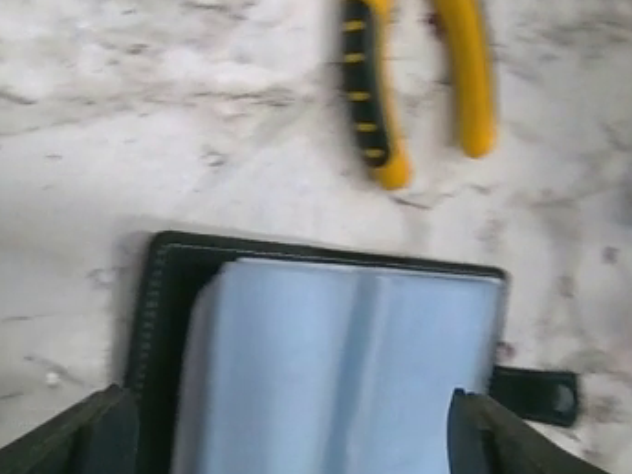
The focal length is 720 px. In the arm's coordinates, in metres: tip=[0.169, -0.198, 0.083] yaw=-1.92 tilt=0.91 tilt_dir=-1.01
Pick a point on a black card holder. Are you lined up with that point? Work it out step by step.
Black card holder: at (184, 260)
Where the gripper would land if lowered straight down: (156, 347)
Offset right in the picture ≈ 0.008 m
Offset up in the picture ≈ 0.024 m
Picture right, in the arm's axes = (cos(yaw), sin(yaw)) = (cos(-1.92), sin(-1.92)) = (-0.342, -0.940)
Picture up, in the arm's axes = (-sin(yaw), cos(yaw)) = (0.940, -0.342)
Move = offset right · picture right + offset up · picture up = 0.008 · (-0.342, -0.940) + 0.024 · (0.940, -0.342) = (0.020, -0.016) m
Target = tip + move = (0.169, -0.198) + (0.020, -0.016) = (0.189, -0.214) m
Distance to move = √(0.020² + (-0.016)²) = 0.026 m
Lined up (within 0.02 m)? 0.026 ≥ 0.02, so no
